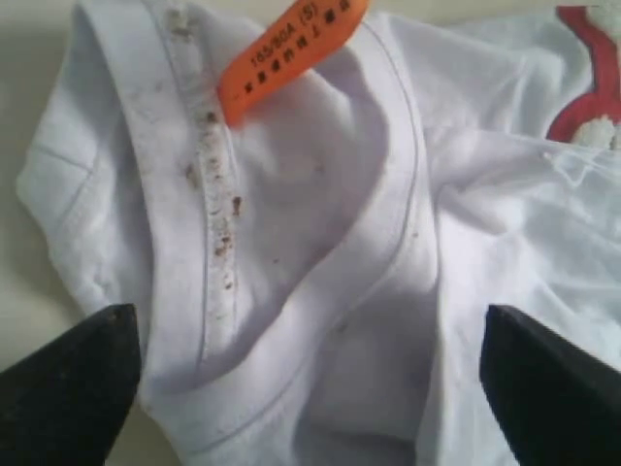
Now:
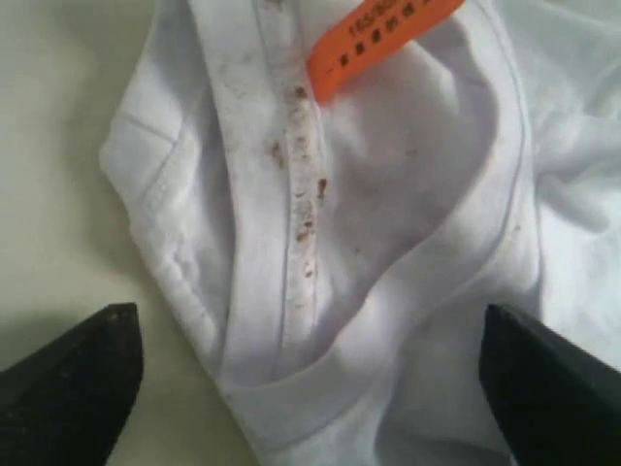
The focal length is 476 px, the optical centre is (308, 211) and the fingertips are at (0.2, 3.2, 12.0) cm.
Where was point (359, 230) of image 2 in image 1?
[275, 243]
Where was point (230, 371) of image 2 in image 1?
[151, 382]
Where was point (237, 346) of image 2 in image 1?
[158, 358]
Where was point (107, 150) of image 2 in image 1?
[23, 182]
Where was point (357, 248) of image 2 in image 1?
[275, 259]
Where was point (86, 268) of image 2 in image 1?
[9, 292]
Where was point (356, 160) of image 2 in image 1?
[268, 179]
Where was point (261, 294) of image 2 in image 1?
[181, 308]
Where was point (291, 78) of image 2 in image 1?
[202, 104]
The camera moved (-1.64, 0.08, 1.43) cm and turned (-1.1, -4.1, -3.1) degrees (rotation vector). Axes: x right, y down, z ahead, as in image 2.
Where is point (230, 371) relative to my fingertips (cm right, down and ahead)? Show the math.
In image 1: (151, 382)
Lens distortion: small
Corrected for the turn = (151, 382) rotated by (1.1, 4.1, 3.1) degrees = (180, 361)
Disparity in x = 180 − 230 = -50 px
Pixels from centre = 180 − 308 = -128 px
Depth = (focal length × move right − pixels from centre × move ahead) / disparity = (476 × (-1.64) − (-128) × 1.43) / (-50) = (-780.64 − (-183.04)) / (-50) = -597.6 / (-50) = 12.0 cm
Right of the camera = (x − centre x) × depth / focal length = (230 − 308) × 12.0 / 476 = -2.0 cm
Down from the camera = (y − centre y) × depth / focal length = (371 − 211) × 12.0 / 476 = 4.0 cm
From the fingertips = (right, down, depth) − fingertips = (-2.0, 4.0, 12.0) − (0.2, 3.2, 12.0) = (-2.2, 0.8, 0.0) cm
Between the fingers? maybe
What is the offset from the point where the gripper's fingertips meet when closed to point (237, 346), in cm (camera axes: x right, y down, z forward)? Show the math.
In image 1: (158, 358)
Lens distortion: small
Corrected for the turn = (158, 358) rotated by (1.1, 4.1, 3.1) degrees = (188, 338)
Disparity in x = 188 − 237 = -49 px
Pixels from centre = 188 − 308 = -120 px
Depth = (focal length × move right − pixels from centre × move ahead) / disparity = (476 × (-1.64) − (-120) × 1.43) / (-49) = (-780.64 − (-171.6)) / (-49) = -609.04 / (-49) = 12.4 cm
Right of the camera = (x − centre x) × depth / focal length = (237 − 308) × 12.4 / 476 = -1.8 cm
Down from the camera = (y − centre y) × depth / focal length = (346 − 211) × 12.4 / 476 = 3.5 cm
From the fingertips = (right, down, depth) − fingertips = (-1.8, 3.5, 12.4) − (0.2, 3.2, 12.0) = (-2.0, 0.3, 0.4) cm
Between the fingers? maybe
